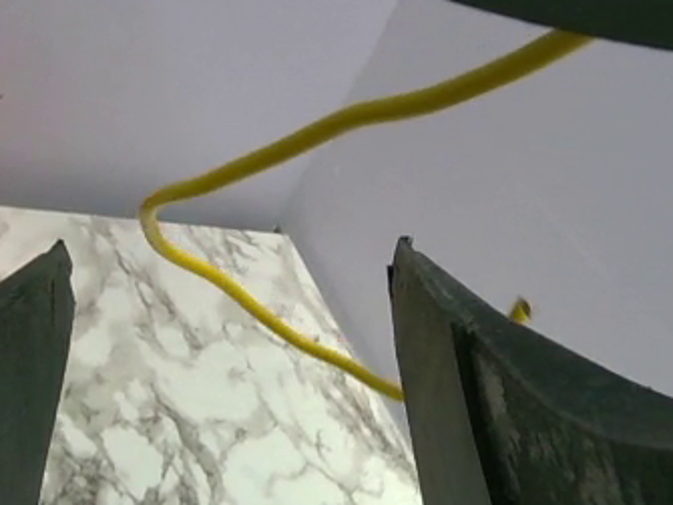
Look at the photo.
Would the point at x=165, y=262 be more than 31 centimetres from the camera in this shot? Reply YES or NO.
=> YES.
Give an estimate of the distance between the point at x=95, y=441 and the point at x=165, y=262. Roughly is fine.
=> The point at x=95, y=441 and the point at x=165, y=262 are 22 centimetres apart.
How far apart, point to point, are the point at x=97, y=451 and the point at x=631, y=226? Roughly is fine.
=> The actual distance between the point at x=97, y=451 and the point at x=631, y=226 is close to 40 centimetres.
Is the point at x=95, y=441 more than 30 centimetres from where the picture was taken? Reply YES or NO.
=> YES.
